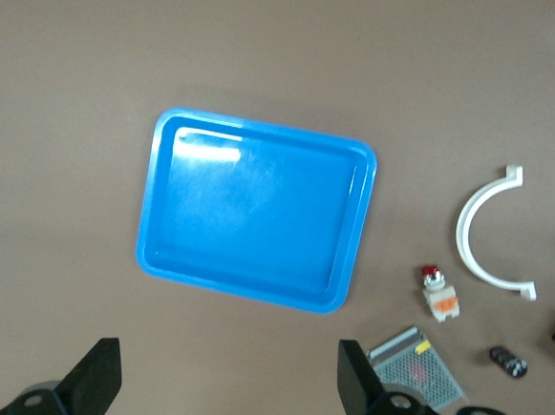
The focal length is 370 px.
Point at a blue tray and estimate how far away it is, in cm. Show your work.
Pixel: (256, 206)
Edge pixels: (146, 186), (360, 232)
Size in the image = sqrt((360 - 146)^2 + (232 - 186)^2) = 219 px
Actual size ≈ 33.0 cm
Depth = focal length * actual size / size in the image = 370 * 33.0 / 219 = 55.8 cm
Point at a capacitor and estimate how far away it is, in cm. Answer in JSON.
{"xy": [515, 366], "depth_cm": 52.5}
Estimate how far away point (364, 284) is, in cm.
58.6
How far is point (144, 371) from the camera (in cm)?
63.9
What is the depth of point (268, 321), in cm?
60.8
